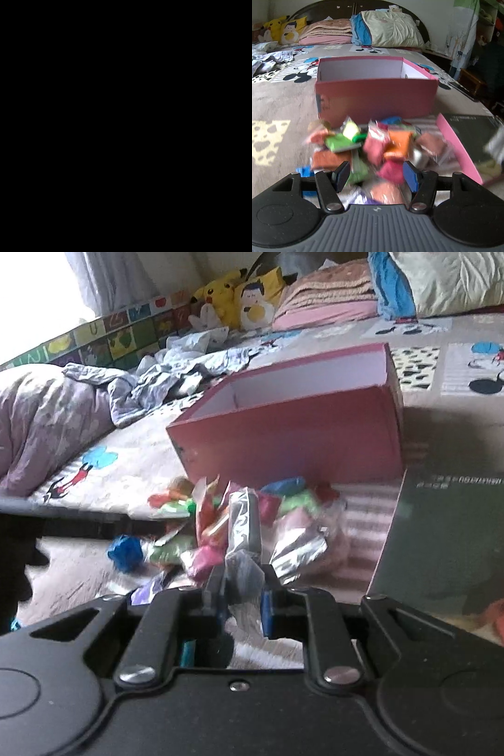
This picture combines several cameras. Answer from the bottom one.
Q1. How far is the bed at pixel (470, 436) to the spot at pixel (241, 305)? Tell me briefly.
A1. About 1.77 metres apart.

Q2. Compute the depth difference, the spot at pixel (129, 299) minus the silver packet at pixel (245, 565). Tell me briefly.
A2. Estimated 1.39 metres.

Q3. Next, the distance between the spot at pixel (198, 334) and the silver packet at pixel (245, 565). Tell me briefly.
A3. Approximately 1.58 metres.

